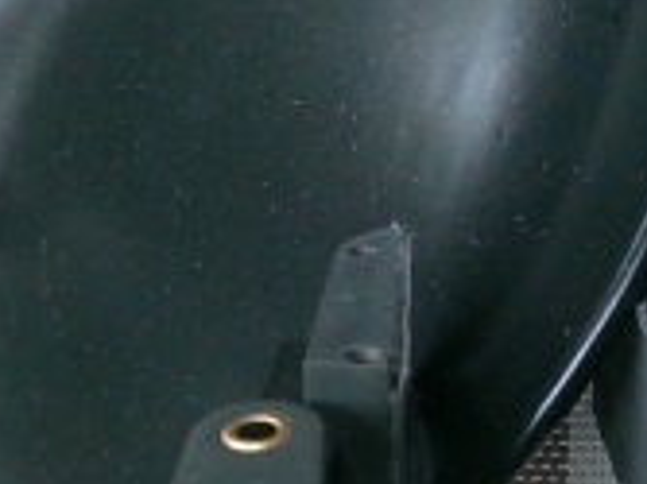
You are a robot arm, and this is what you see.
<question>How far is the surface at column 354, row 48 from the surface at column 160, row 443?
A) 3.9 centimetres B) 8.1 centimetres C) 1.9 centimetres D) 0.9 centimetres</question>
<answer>B</answer>
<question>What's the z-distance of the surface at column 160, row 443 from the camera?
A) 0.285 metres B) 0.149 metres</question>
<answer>B</answer>
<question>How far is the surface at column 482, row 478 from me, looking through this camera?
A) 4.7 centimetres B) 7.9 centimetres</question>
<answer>B</answer>
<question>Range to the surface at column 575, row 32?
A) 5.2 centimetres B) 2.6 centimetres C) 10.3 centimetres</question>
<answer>C</answer>
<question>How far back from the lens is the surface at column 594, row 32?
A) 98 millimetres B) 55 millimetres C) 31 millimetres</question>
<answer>A</answer>
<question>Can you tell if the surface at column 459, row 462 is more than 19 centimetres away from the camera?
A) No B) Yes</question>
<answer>A</answer>
